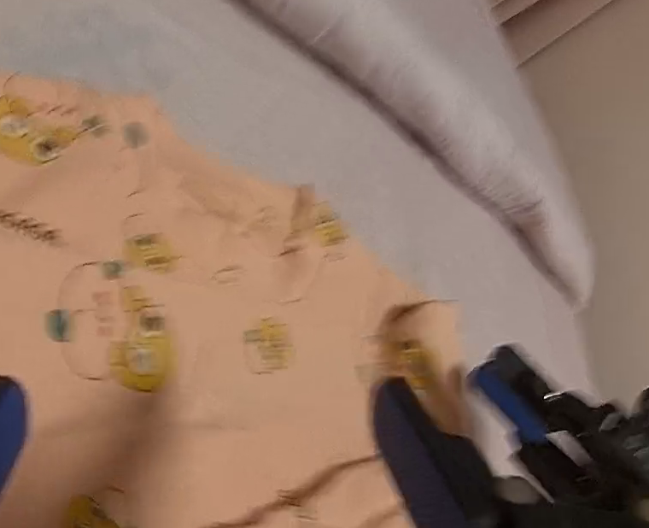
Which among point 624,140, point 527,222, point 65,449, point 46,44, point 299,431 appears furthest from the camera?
point 624,140

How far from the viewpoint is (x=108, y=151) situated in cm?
17.5

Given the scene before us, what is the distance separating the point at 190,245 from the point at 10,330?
0.081 metres

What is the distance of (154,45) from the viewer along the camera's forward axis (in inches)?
8.37

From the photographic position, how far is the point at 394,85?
34.4 centimetres

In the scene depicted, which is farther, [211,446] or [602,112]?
[602,112]

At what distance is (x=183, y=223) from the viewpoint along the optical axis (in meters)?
0.195

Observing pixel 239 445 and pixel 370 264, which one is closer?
pixel 239 445

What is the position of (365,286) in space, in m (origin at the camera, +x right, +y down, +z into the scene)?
(0.022, 0.012, 0.277)

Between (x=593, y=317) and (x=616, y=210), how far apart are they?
254 millimetres

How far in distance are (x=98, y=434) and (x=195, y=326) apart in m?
0.055

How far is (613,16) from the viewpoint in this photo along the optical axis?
111.9 cm

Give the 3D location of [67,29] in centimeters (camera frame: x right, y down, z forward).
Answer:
(-10.0, -9.6, 17.5)

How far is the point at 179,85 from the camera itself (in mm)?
217

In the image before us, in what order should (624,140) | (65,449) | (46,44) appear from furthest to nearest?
1. (624,140)
2. (46,44)
3. (65,449)

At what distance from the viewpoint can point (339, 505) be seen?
21.3 centimetres

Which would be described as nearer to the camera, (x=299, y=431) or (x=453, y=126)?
(x=299, y=431)

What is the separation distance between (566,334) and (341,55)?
549 mm

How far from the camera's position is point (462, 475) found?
87mm

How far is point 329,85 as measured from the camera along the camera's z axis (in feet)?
1.081

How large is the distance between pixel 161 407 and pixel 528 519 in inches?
4.94

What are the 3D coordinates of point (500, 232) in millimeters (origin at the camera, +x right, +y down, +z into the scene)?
(192, -31, 536)

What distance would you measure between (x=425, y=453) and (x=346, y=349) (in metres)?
0.155
